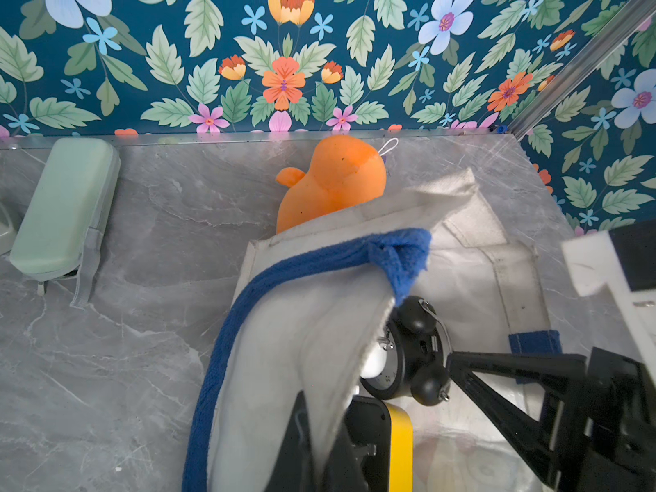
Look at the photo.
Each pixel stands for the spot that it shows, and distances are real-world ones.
d(the spot at pixel <372, 166>, the spot at pixel <407, 178>)	18 centimeters
depth at the orange plush toy at <332, 178>	37 centimeters
the spot at pixel <372, 166> distance from lens	37 centimeters
the spot at pixel <59, 475> depth (from camera)	25 centimeters
the mint green case at <68, 204> depth from viewpoint	32 centimeters
further back: the spot at pixel <628, 66> or the spot at pixel <39, 288>	the spot at pixel <628, 66>
